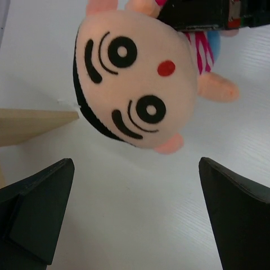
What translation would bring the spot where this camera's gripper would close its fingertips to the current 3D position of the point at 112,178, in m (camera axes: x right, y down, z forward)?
(-0.045, 0.068, 0.290)

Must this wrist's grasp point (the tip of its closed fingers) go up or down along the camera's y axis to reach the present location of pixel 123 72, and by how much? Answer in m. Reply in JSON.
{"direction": "up", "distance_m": 0.063}

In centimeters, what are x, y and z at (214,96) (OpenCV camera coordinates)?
(7.3, -3.5, 20.2)

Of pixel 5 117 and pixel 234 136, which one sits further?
pixel 234 136

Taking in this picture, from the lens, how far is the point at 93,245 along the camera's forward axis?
468mm

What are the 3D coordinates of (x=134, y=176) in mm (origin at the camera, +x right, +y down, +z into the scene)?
(-1, 80, 422)

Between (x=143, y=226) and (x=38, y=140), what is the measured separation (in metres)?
0.30

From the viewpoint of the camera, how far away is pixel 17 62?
1.671 ft

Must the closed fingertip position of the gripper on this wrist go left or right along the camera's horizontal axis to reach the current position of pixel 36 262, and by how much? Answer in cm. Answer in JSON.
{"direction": "left", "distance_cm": 4.4}

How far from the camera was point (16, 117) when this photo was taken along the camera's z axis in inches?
12.25

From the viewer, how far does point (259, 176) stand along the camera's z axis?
1.130 feet

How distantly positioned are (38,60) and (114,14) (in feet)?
1.30

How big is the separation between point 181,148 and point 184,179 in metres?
0.06

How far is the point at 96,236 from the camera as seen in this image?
0.46 metres

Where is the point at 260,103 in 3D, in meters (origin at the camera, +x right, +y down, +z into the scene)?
(0.193, -0.048, 0.336)

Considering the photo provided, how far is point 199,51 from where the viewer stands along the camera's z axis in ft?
0.61

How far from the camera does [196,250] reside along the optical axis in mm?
390

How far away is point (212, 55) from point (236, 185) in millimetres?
141

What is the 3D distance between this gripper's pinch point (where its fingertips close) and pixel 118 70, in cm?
6.6

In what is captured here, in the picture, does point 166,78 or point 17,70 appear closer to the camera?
point 166,78

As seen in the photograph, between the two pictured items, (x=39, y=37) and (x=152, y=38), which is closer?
(x=152, y=38)

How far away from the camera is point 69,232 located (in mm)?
488

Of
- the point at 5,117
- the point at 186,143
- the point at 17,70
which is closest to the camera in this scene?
the point at 5,117

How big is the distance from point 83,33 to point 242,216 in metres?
0.15

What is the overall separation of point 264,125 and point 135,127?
0.26 metres

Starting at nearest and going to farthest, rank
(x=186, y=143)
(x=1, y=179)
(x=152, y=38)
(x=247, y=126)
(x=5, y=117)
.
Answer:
(x=152, y=38), (x=1, y=179), (x=5, y=117), (x=247, y=126), (x=186, y=143)

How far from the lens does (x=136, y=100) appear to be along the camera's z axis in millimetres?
159
